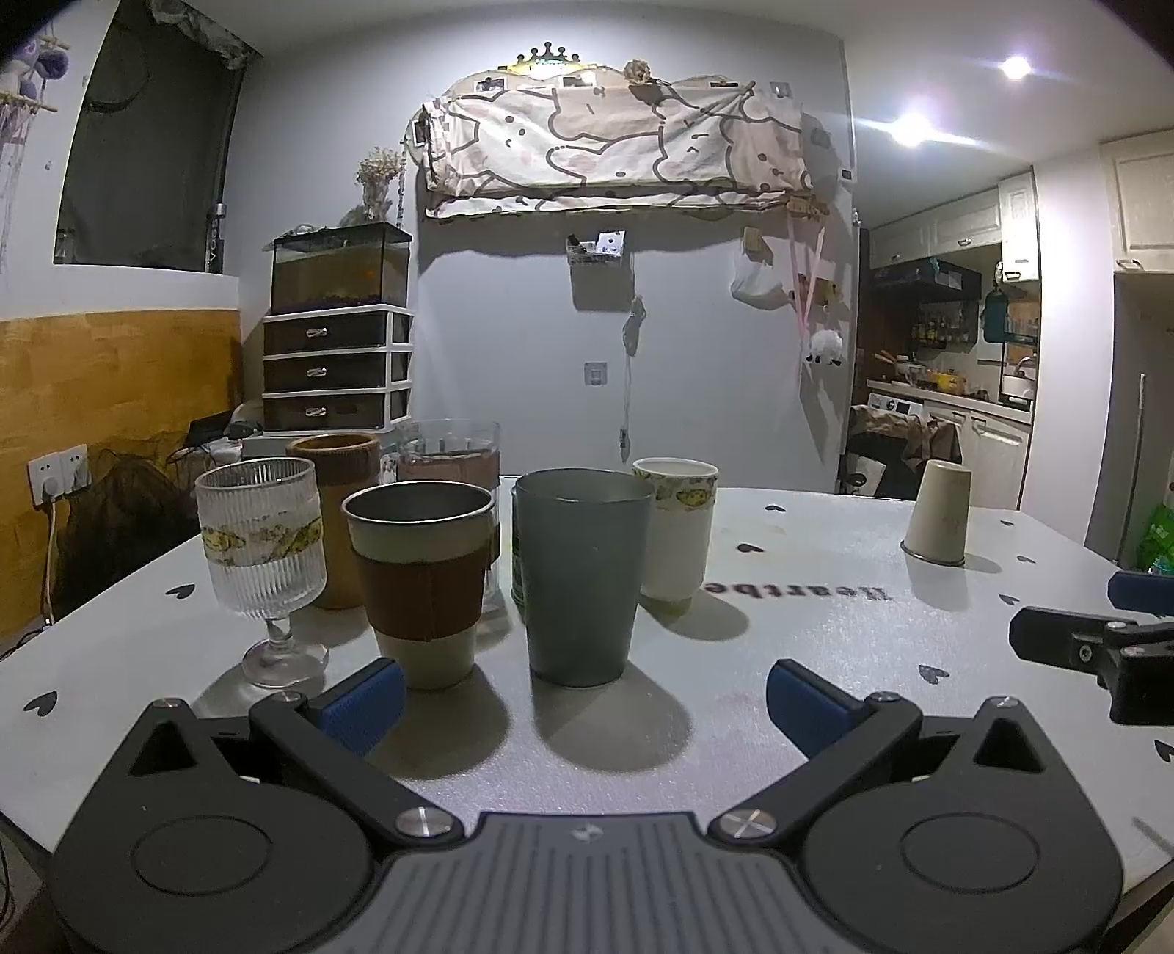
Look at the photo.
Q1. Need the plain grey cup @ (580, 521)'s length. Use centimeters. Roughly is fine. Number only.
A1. 12

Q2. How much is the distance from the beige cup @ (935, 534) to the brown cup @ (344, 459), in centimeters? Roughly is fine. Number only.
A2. 56

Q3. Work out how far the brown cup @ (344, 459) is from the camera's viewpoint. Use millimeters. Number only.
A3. 337

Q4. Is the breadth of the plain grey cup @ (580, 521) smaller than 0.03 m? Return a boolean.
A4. False

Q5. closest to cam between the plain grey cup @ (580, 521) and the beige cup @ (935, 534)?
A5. plain grey cup

